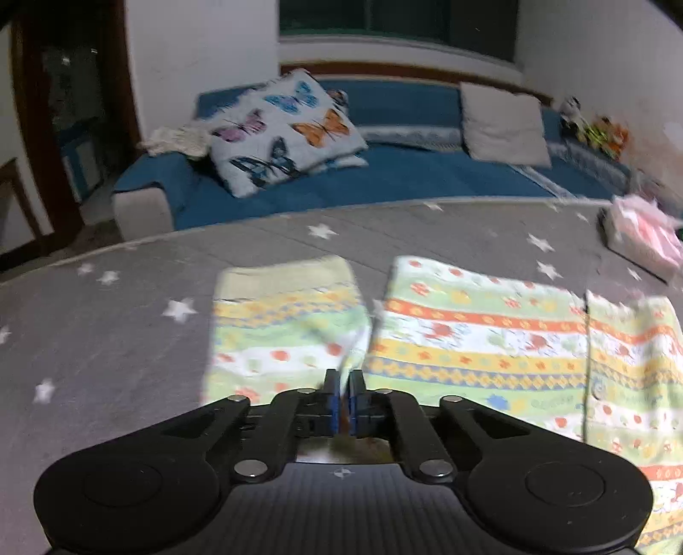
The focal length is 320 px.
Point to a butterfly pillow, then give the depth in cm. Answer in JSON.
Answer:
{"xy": [286, 132], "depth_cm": 111.3}

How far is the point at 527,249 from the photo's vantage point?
0.298 m

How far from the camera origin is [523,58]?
181.8cm

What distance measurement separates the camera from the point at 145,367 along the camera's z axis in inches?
7.47

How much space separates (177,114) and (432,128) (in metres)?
1.391

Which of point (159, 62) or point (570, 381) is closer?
point (570, 381)

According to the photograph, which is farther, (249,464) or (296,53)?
(296,53)

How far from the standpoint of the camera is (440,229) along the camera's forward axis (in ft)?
1.036

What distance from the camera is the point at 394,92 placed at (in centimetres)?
138.7

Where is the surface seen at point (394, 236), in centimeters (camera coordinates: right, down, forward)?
(5.0, -6.2, 30.3)

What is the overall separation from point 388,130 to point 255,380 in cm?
163.1

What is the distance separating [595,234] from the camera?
0.341 metres

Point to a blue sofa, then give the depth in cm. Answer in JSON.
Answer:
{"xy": [384, 179], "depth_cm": 119.2}

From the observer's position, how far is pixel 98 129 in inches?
82.34

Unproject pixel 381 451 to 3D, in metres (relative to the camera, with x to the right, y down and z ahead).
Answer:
(0.020, 0.078, 0.151)

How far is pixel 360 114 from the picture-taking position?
1425 millimetres

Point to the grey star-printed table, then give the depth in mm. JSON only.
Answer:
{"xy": [106, 342], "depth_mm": 202}

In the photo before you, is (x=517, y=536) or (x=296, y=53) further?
(x=296, y=53)

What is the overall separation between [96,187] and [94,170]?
17.1 cm

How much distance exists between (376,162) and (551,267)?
47.93 inches
